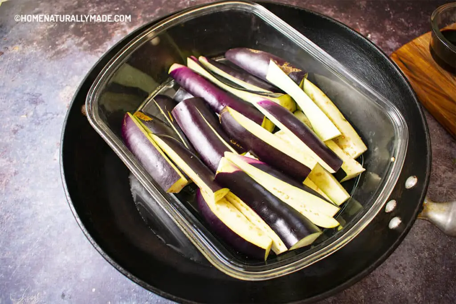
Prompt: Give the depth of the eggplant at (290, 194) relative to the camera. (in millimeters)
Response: 325 millimeters

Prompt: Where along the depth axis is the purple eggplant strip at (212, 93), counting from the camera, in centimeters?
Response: 37.6 centimeters

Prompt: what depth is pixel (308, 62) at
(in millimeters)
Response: 387 millimeters

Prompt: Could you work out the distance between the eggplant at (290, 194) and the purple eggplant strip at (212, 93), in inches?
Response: 4.5 inches

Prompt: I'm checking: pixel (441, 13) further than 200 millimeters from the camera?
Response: Yep

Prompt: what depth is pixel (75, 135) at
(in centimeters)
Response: 36.6 centimeters

